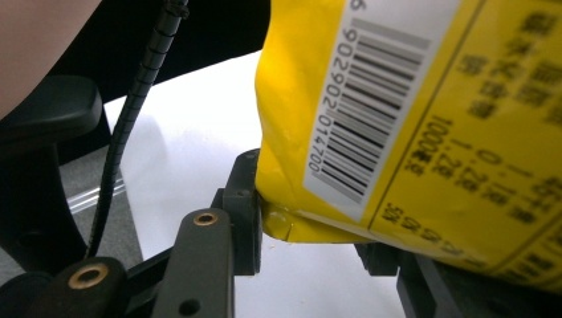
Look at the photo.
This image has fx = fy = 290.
In the depth comparison of the spot at [52, 239] and the spot at [137, 215], the closer one is the spot at [137, 215].
The spot at [24, 245] is farther from the camera than the spot at [220, 268] by 0.242 m.
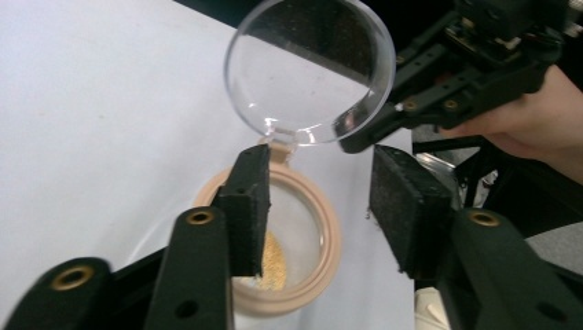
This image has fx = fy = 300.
The spot at [316, 179] is farther from the camera than the spot at [382, 35] by 0.170 m.
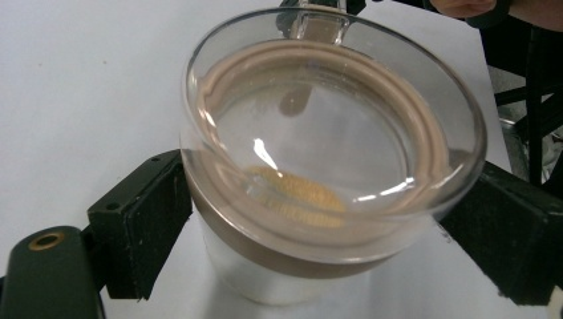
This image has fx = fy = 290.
The spot at [433, 227] is farther from the camera than the spot at [142, 245] by 0.107 m.
